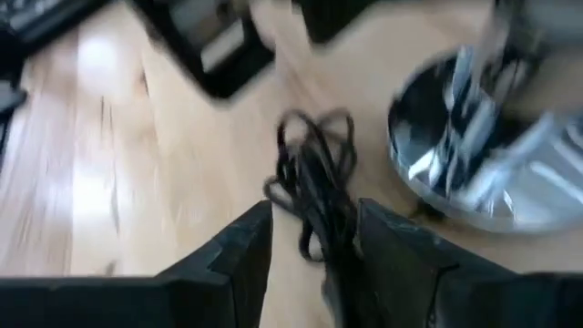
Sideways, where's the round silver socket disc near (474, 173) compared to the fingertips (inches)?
Right 2.7 in
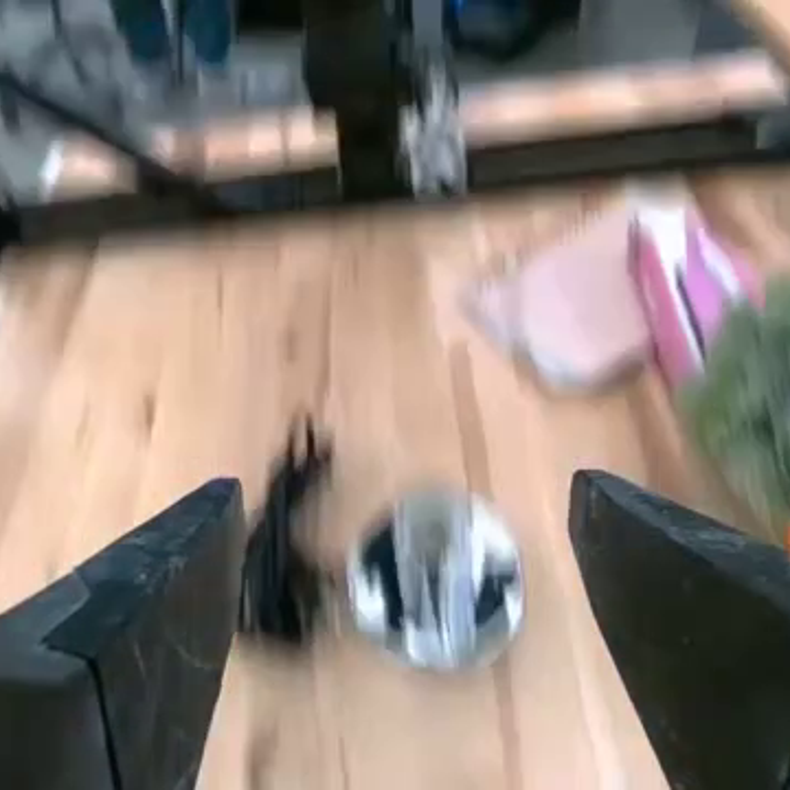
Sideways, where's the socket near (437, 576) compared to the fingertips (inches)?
Right 1.7 in
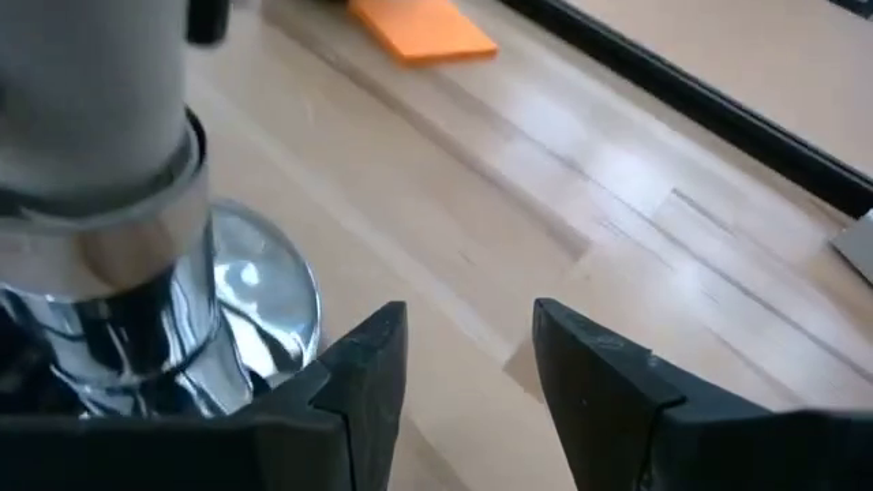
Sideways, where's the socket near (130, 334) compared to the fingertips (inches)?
Left 2.9 in
